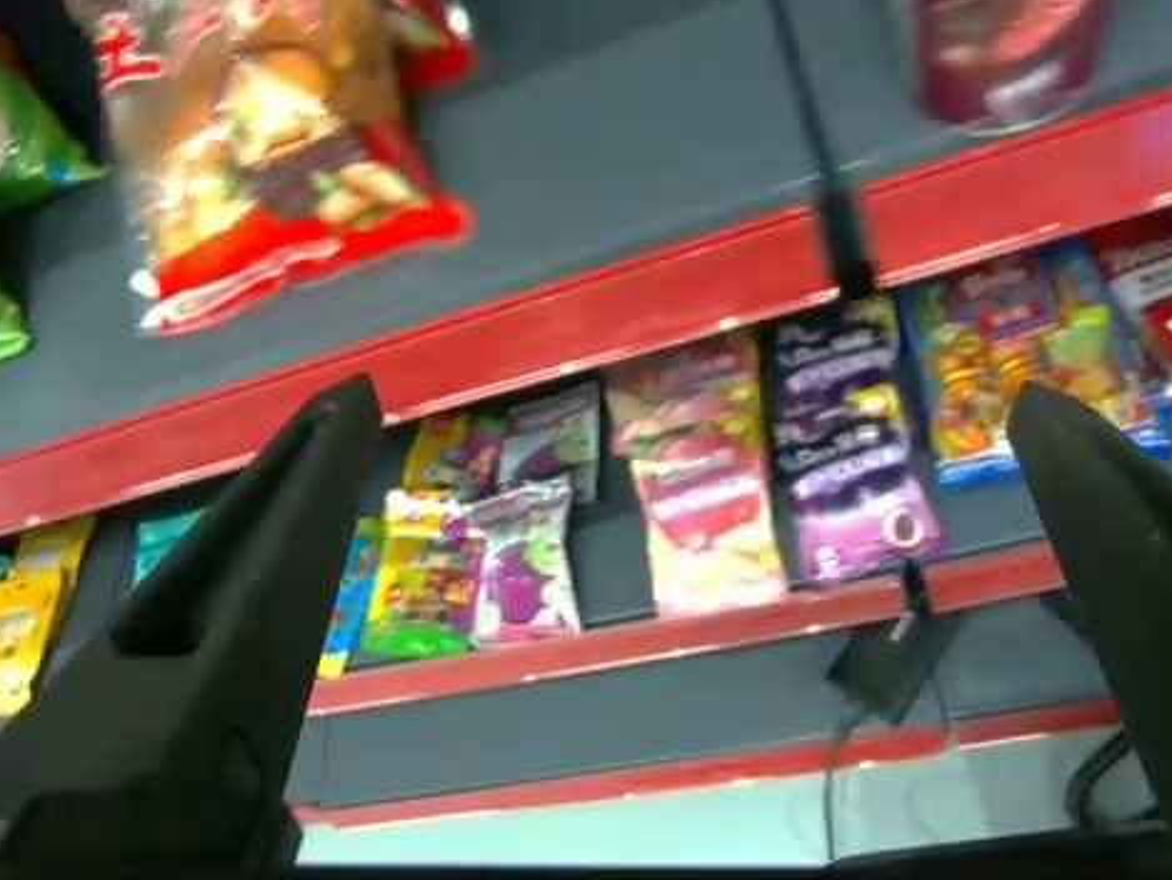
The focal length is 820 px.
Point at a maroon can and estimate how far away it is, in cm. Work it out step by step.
Location: (1008, 33)
Edge pixels: (918, 56), (1095, 56)
Size in the image = 1095 - 918 = 177 px
Real size: about 5.5 cm
Distance = focal length * real size / size in the image = 820 * 5.5 / 177 = 25.5 cm
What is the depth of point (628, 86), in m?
0.378
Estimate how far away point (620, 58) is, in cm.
39.2
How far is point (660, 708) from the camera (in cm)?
104.6
